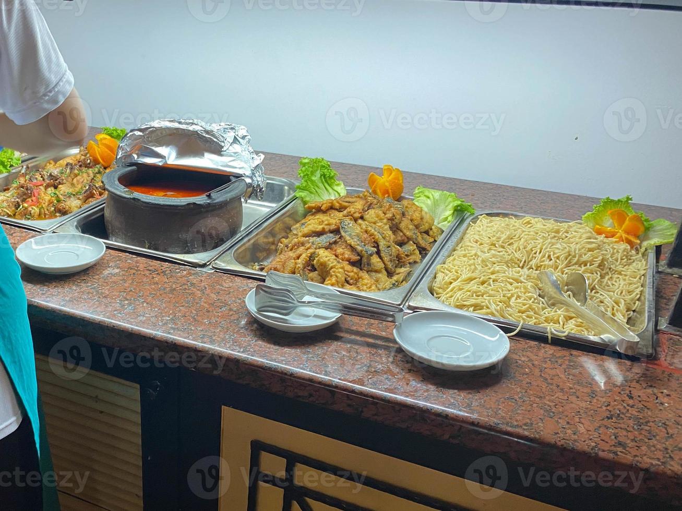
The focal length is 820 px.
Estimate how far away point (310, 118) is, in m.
1.873
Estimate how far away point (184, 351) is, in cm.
102.5
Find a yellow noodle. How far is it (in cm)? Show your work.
Location: (517, 266)
Opposite edges: (438, 268), (642, 275)
Size in the image = √((642 - 438)² + (275 - 268)²) = 204 px
Real size ≈ 30.6 cm
Distance from the camera = focal length · real size / size in the image = 820 · 30.6 / 204 = 123.0 cm
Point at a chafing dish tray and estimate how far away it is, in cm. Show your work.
Location: (281, 229)
Opposite edges: (228, 249), (426, 266)
Size in the image = √((426 - 228)² + (266 - 249)²) = 199 px
Real size ≈ 31.5 cm
Distance from the camera = focal length · real size / size in the image = 820 · 31.5 / 199 = 129.8 cm
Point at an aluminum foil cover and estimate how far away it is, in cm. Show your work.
Location: (195, 149)
Opposite edges: (124, 137), (262, 161)
Size in the image = √((262 - 124)² + (161 - 137)²) = 140 px
Real size ≈ 23.7 cm
Distance from the camera = focal length · real size / size in the image = 820 · 23.7 / 140 = 138.8 cm
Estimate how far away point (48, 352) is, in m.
1.157
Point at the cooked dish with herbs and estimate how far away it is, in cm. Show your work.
Location: (357, 242)
Opposite edges: (254, 265), (441, 229)
Size in the image = √((441 - 254)² + (265 - 229)²) = 190 px
Real size ≈ 29.8 cm
Distance from the camera = focal length · real size / size in the image = 820 · 29.8 / 190 = 128.6 cm
